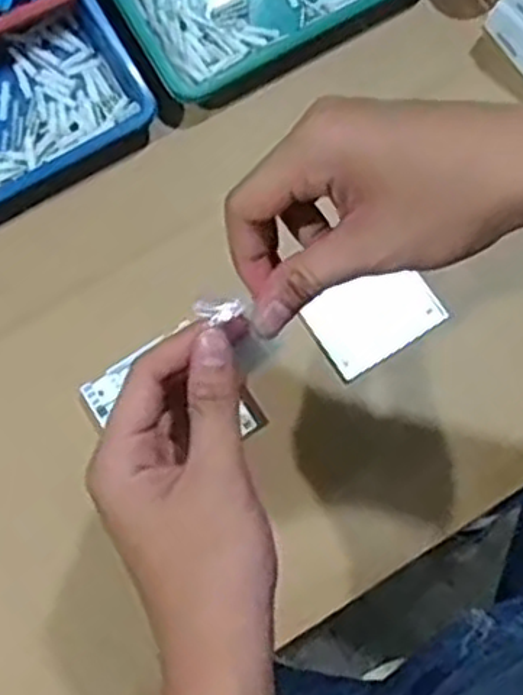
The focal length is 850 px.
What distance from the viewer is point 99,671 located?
1.872 feet

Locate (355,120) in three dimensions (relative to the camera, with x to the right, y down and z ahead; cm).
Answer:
(3.6, -8.9, 32.4)

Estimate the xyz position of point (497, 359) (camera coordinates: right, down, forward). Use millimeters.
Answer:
(160, 5, 601)

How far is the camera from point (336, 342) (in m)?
0.600

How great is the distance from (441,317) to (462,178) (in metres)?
0.280

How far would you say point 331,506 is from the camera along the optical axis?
57.9 centimetres

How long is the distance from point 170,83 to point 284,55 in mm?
103

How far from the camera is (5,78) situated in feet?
2.018

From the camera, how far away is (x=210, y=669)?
356 mm

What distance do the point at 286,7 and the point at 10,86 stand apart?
0.738 feet

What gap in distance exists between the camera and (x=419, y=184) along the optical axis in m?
0.326

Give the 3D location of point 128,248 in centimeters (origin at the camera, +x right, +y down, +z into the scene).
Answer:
(-10.3, -7.7, 64.2)

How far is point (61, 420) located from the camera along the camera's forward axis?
2.018 ft

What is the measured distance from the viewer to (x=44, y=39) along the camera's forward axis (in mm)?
620

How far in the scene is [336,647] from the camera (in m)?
1.220

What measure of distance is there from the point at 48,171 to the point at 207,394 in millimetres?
322
